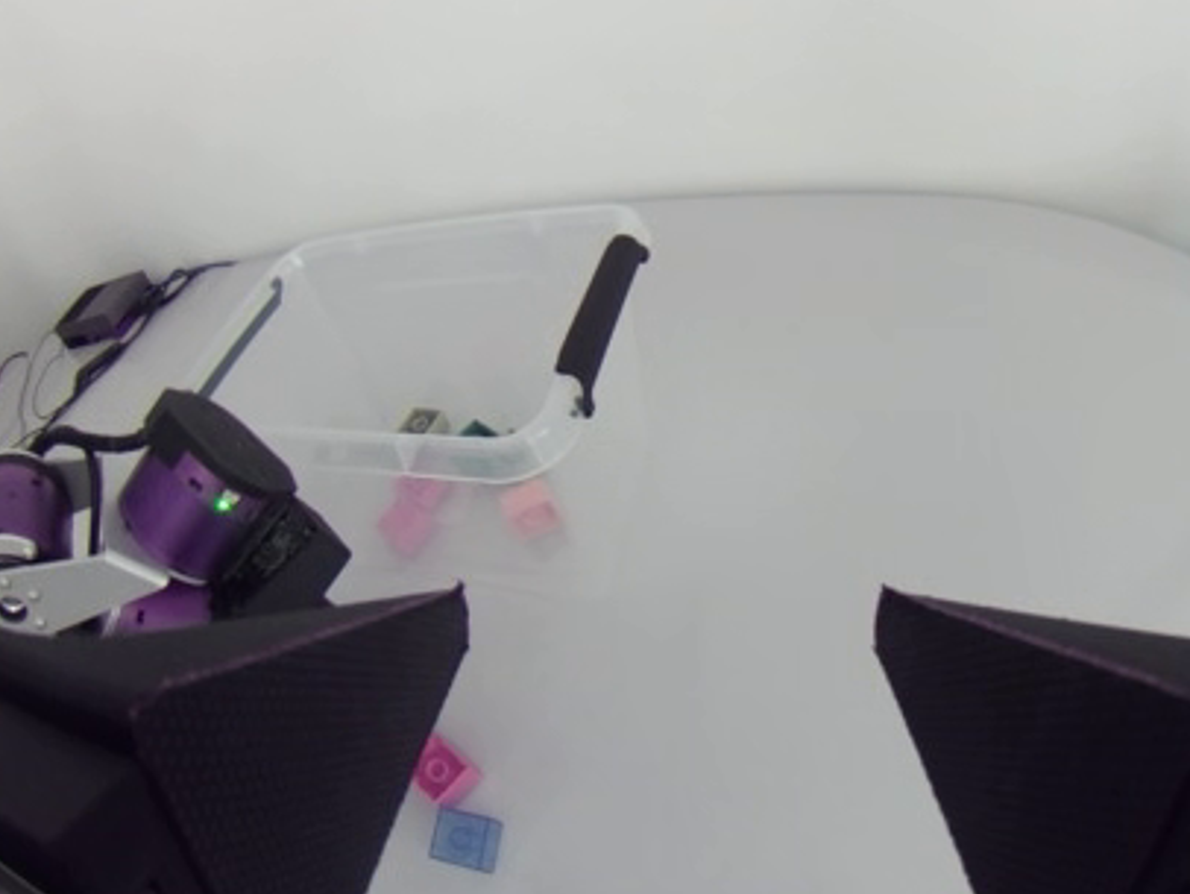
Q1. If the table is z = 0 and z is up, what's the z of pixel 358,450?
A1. Approximately 17.2 cm

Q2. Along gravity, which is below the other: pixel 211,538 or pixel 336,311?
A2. Pixel 336,311

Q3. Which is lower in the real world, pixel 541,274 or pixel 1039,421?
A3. Pixel 1039,421

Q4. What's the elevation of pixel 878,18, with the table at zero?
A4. Approximately 19.9 cm

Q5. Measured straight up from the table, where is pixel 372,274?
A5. Approximately 14.8 cm

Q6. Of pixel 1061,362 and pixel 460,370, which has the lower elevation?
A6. Pixel 1061,362

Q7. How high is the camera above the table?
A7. Approximately 36.3 cm

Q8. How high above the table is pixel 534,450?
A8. Approximately 17.3 cm

